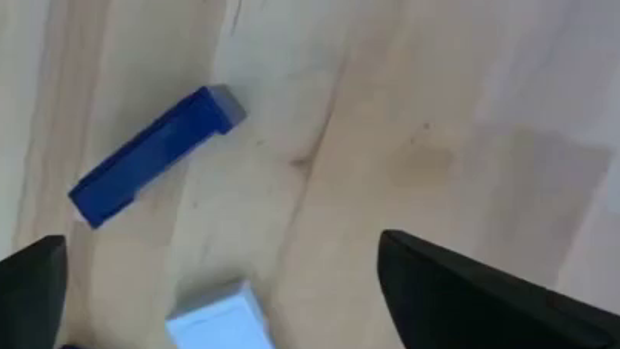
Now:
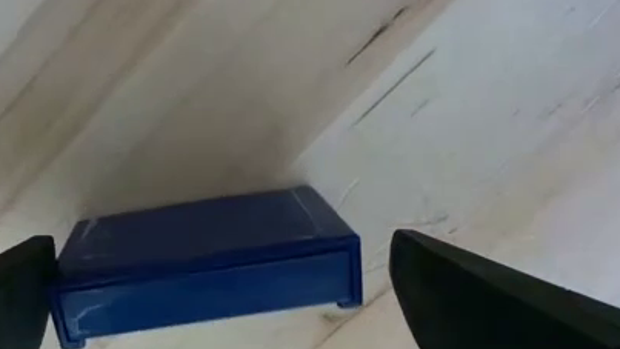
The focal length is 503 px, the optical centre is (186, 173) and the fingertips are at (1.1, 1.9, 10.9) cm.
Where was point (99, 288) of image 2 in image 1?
[91, 182]
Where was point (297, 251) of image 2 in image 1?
[181, 108]
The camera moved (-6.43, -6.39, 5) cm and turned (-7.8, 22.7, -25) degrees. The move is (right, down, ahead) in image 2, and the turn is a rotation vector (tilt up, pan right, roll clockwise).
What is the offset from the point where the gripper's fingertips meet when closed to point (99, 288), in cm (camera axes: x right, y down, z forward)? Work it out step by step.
In image 1: (91, 182)
Lens distortion: small
Without the rotation = (91, 182) rotated by (7.8, -22.7, 25) degrees = (-119, 12)
Parallax in y = 12 - 288 = -276 px
Pixels from centre = 12 - 173 = -161 px
Depth = (focal length * move down - pixels from centre * move ahead) / parallax = (503 * (-6.39) - (-161) * 5) / (-276) = (-3214.17 - (-805)) / (-276) = -2409.17 / (-276) = 8.7 cm
Right of the camera = (x - centre x) * depth / focal length = (99 - 186) * 8.7 / 503 = -1.5 cm
Down from the camera = (y - centre y) * depth / focal length = (288 - 173) * 8.7 / 503 = 2.0 cm
From the fingertips = (right, down, depth) - fingertips = (-1.5, 2.0, 8.7) - (1.1, 1.9, 10.9) = (-2.6, 0.1, -2.2) cm
Between the fingers? maybe
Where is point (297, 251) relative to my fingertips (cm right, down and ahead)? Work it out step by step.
In image 1: (181, 108)
Lens distortion: small
Without the rotation = (181, 108) rotated by (7.8, -22.7, 25) degrees = (22, -11)
Parallax in x = 22 - 297 = -275 px
Pixels from centre = 22 - 186 = -164 px
Depth = (focal length * move right - pixels from centre * move ahead) / parallax = (503 * (-6.43) - (-164) * 5) / (-275) = (-3234.29 - (-820)) / (-275) = -2414.29 / (-275) = 8.8 cm
Right of the camera = (x - centre x) * depth / focal length = (297 - 186) * 8.8 / 503 = 1.9 cm
Down from the camera = (y - centre y) * depth / focal length = (251 - 173) * 8.8 / 503 = 1.4 cm
From the fingertips = (right, down, depth) - fingertips = (1.9, 1.4, 8.8) - (1.1, 1.9, 10.9) = (0.8, -0.5, -2.1) cm
Between the fingers? maybe
